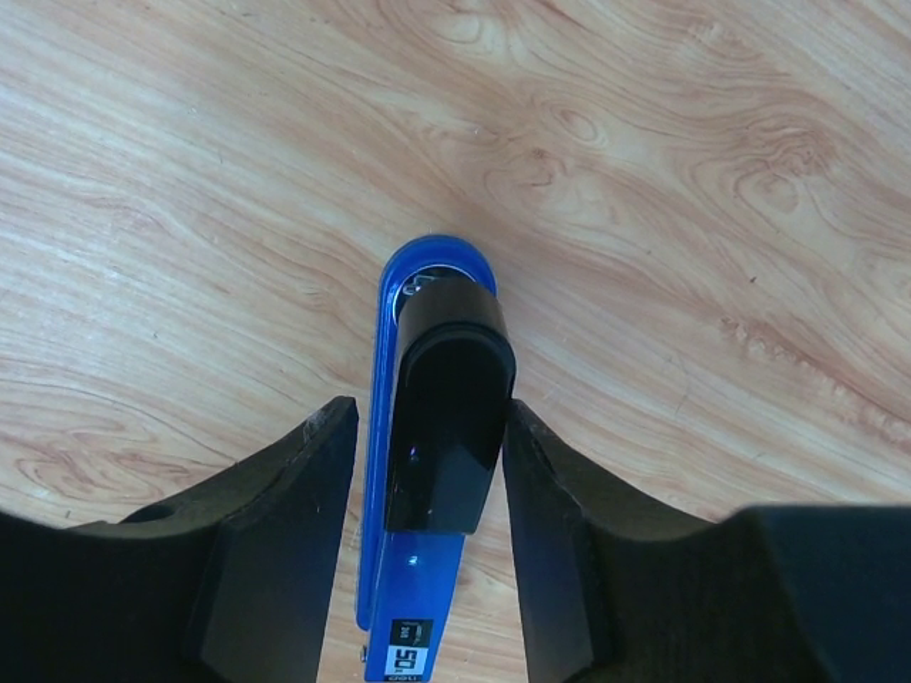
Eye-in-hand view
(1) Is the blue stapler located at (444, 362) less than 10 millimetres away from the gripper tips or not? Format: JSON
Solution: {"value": false}
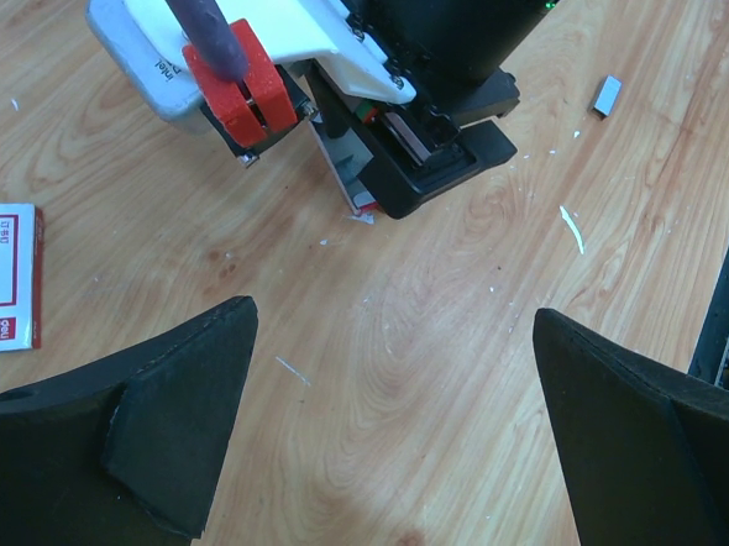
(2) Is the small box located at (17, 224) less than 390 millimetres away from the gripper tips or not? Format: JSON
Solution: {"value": true}
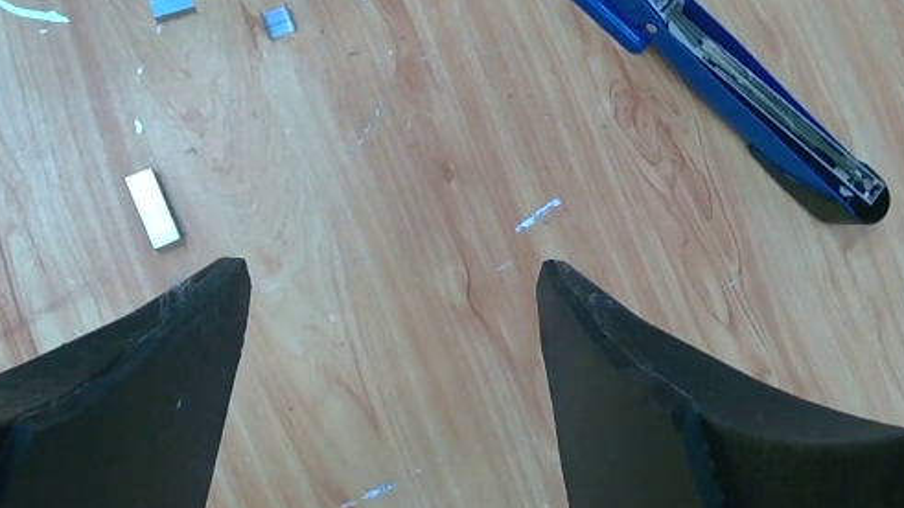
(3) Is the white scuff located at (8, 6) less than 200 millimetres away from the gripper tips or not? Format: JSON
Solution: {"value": false}
